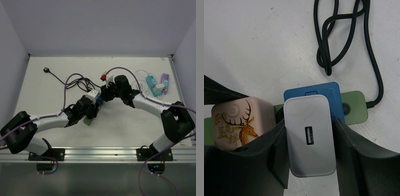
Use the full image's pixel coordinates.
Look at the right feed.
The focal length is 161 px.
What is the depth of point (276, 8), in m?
0.284
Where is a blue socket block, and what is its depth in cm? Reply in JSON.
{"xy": [333, 92], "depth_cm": 16.8}
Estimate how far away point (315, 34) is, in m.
0.269
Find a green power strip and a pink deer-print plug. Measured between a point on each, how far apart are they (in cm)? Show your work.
Green power strip: pixel (354, 108), depth ≈ 22.3 cm
Pink deer-print plug: pixel (235, 122), depth ≈ 17.3 cm
Difference in the image plane ≈ 14.1 cm
Depth difference = 22.3 - 17.3 = 5.0 cm
Distance = sqrt(difference in the image plane^2 + depth difference^2) = sqrt(14.1^2 + 5.0^2) = 15.0 cm
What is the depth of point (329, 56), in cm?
22.8
